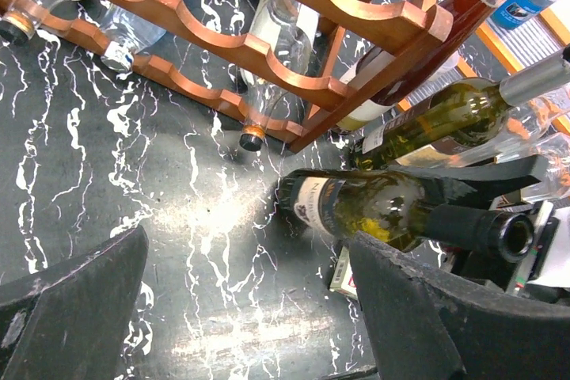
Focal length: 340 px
In the image, is the wine bottle seen at 456,119 down or up with respect to the wine rack seen at 407,27?
Options: up | down
Answer:
down
are my fingertips left of the wine bottle seen at 456,119?
Options: No | Yes
Answer:
Yes
Horizontally speaking, does the wine rack seen at 407,27 need to move left or right to be in the middle of the image?
Options: right | left
Answer:
left
